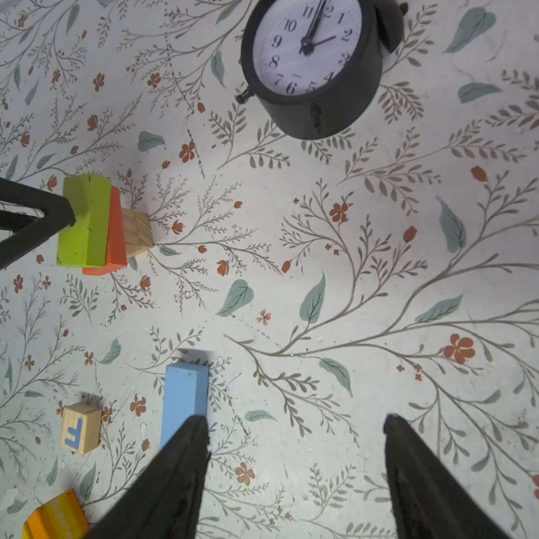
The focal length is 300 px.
After a quarter turn clockwise of the image, which of the green block at pixel <81, 245> or the blue block at pixel <187, 378> lies closer to the right edge? Return JSON.
Answer: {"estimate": "the green block"}
To centre the blue block at pixel <187, 378> in the photo, should the camera be panned left or right? Return JSON.
Answer: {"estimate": "left"}
Tallying items from right to left across the image, does the green block at pixel <81, 245> get tallied before the blue block at pixel <187, 378>? Return JSON.
Answer: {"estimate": "no"}
Which of left or right would make the claim 'the green block at pixel <81, 245> isn't on the gripper's ___' a lie, judging by the camera view? Return JSON.
Answer: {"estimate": "left"}
